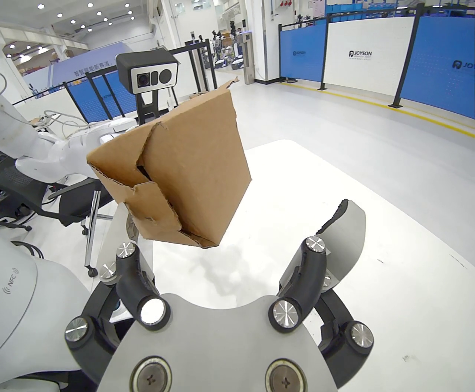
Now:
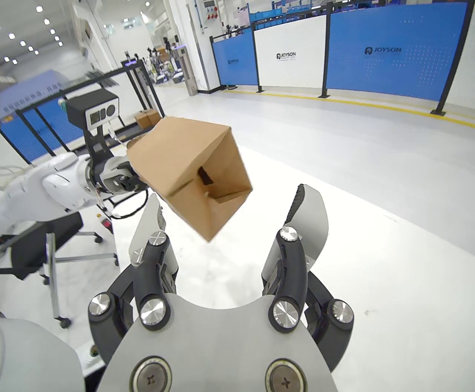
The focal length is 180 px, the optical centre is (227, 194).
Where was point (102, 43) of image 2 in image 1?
[171, 22]
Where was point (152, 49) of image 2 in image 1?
[217, 33]
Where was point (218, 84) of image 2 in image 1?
[277, 75]
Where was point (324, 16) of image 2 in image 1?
[411, 18]
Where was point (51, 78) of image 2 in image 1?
[119, 50]
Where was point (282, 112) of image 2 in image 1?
[341, 115]
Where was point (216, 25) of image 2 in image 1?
[288, 13]
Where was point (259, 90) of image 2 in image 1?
[322, 88]
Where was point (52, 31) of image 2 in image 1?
[127, 5]
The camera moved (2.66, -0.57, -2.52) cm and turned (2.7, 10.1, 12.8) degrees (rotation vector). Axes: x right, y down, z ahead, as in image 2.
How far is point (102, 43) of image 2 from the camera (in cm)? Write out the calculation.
In image 1: (171, 22)
Lens distortion: too large to triangulate
Depth by eye ~ 415.3 cm
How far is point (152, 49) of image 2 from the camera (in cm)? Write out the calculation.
In image 1: (217, 33)
Lens distortion: too large to triangulate
Depth by eye ~ 455.8 cm
